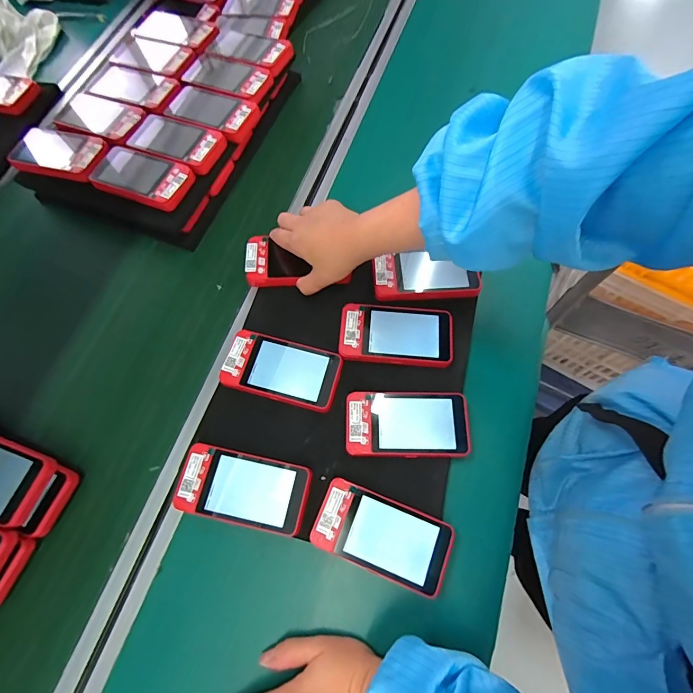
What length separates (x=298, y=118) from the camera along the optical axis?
0.592m

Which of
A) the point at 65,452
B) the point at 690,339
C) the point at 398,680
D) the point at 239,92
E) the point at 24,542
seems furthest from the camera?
the point at 690,339

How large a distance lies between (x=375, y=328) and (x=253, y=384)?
0.619 ft

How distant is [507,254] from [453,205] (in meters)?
0.056

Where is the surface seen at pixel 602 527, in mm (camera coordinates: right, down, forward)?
(209, 148, 324)

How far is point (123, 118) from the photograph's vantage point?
1.671 ft

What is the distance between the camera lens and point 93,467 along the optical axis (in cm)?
41.8

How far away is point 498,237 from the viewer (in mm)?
280

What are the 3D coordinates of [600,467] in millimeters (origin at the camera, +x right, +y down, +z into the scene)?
(241, 115, 376)

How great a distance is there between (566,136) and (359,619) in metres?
0.404

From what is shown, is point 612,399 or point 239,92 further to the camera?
point 239,92

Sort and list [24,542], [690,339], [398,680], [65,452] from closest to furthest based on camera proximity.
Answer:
[398,680]
[24,542]
[65,452]
[690,339]

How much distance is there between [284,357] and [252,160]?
31.6 cm

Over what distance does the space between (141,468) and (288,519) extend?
184mm

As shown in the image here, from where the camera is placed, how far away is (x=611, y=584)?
30.1 cm

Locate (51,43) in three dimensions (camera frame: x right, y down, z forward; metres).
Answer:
(-0.474, -0.488, 0.637)

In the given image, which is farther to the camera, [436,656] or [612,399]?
[612,399]

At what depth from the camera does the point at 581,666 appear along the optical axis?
30.0cm

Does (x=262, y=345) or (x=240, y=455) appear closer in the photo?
(x=240, y=455)

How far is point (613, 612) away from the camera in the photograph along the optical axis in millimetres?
294

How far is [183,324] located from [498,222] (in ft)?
1.236

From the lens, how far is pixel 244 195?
546 millimetres

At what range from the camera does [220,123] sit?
20.12 inches
